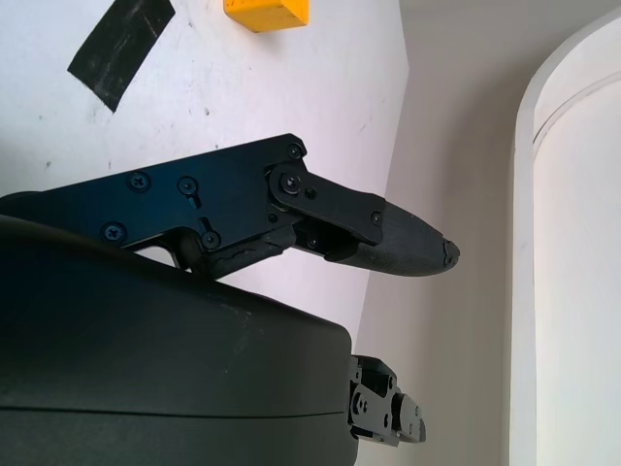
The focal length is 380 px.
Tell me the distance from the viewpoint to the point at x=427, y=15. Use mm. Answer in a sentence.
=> The point at x=427, y=15 sits 1111 millimeters from the camera.
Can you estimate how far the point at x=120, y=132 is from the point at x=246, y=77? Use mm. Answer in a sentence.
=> From the point at x=246, y=77 to the point at x=120, y=132 it is 139 millimeters.
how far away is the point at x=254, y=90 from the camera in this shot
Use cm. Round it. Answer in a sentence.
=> The distance between the lens and the point at x=254, y=90 is 32 centimeters.
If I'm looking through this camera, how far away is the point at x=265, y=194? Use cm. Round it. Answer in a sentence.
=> The point at x=265, y=194 lies at roughly 9 centimeters from the camera.
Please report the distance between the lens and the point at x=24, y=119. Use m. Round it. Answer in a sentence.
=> The estimated depth of the point at x=24, y=119 from the camera is 0.16 meters.
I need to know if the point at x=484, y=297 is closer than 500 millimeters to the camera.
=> No
